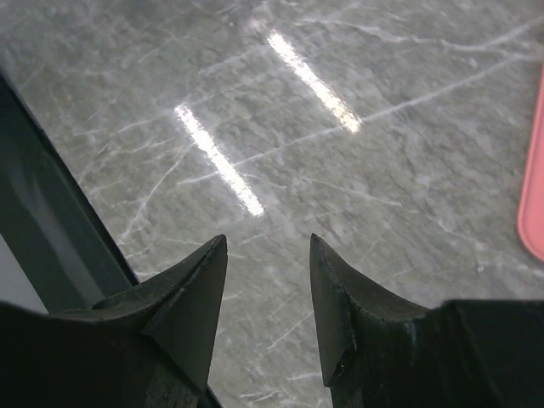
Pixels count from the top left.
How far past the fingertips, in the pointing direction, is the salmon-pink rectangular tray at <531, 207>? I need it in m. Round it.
0.09 m

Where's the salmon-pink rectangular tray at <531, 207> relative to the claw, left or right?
right

